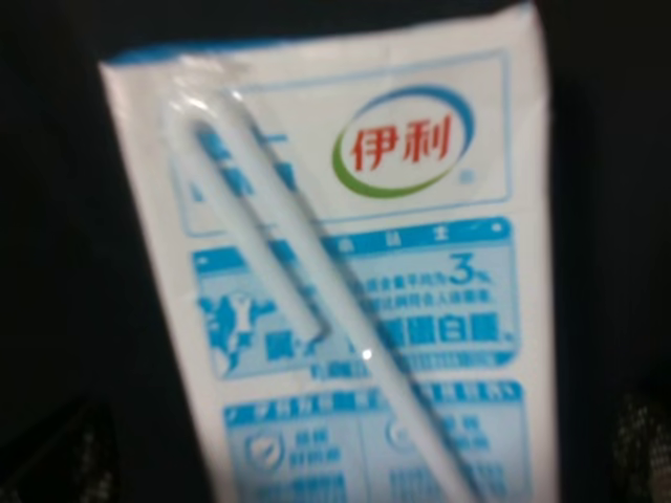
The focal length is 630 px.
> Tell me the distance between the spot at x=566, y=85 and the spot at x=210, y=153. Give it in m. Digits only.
0.068
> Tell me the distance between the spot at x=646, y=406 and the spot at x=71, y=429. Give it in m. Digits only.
0.100
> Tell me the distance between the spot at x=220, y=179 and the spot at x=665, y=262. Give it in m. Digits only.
0.089
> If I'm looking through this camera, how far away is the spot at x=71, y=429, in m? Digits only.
0.111
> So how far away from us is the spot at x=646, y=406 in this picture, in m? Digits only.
0.112
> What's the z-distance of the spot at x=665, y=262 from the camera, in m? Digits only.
0.127
